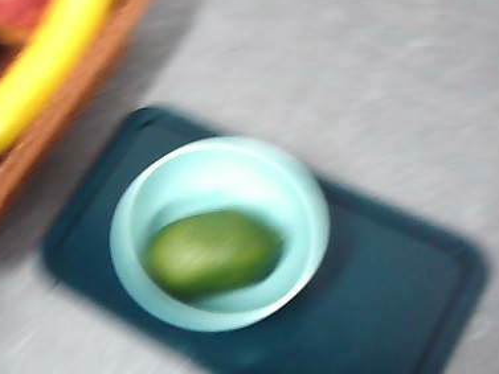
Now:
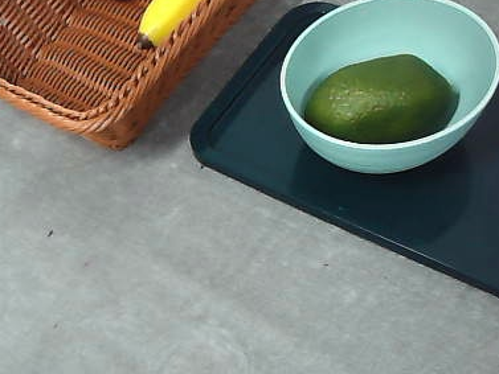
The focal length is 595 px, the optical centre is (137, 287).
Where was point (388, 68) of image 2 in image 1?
[219, 226]
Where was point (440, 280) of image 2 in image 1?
out of view
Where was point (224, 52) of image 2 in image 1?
[68, 151]
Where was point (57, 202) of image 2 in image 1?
out of view
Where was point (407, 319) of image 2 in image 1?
out of view
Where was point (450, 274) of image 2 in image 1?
out of view
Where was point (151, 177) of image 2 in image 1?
out of view
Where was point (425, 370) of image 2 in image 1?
out of view
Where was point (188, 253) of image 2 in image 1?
out of view
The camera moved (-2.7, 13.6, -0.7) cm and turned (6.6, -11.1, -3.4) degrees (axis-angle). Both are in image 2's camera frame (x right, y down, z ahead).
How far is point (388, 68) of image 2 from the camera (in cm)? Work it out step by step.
In image 1: (219, 226)
Lens distortion: small
With the camera's turn undone = (219, 226) rotated by (-6.6, 11.1, 3.4) degrees = (342, 302)
Parallax in y = 302 − 68 = 234 px
Pixels from centre = 302 − 287 = 15 px
Depth = (focal length × move down − pixels from centre × move ahead) / parallax = (595 × 13.6 − 15 × (-0.7)) / 234 = (8092 − (-10.5)) / 234 = 8102.5 / 234 = 34.6 cm
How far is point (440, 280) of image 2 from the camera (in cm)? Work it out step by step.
In image 1: out of view, so can't triangulate
Depth by eye ≈ 34.3 cm
